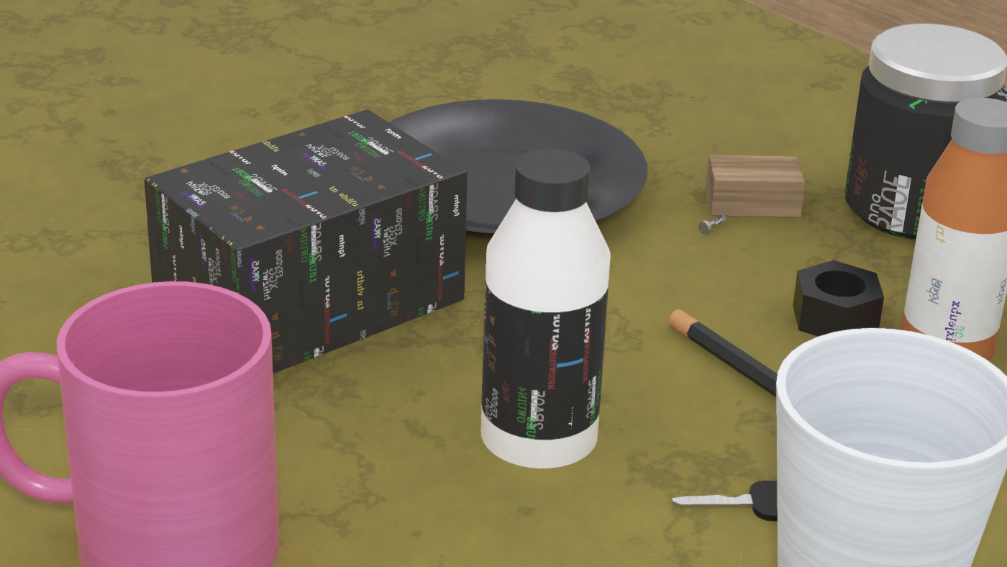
In reality, the bottle at column 544, row 317 is 5.0 centimeters wide.
The true length of the bottle at column 544, row 317, not its pixel size, is 13.8 centimeters.
Of the nut at column 836, row 298 and the bottle at column 544, row 317, the camera is closer to the bottle.
The camera is separated from the bolt at column 708, row 226 by 97.5 centimeters.
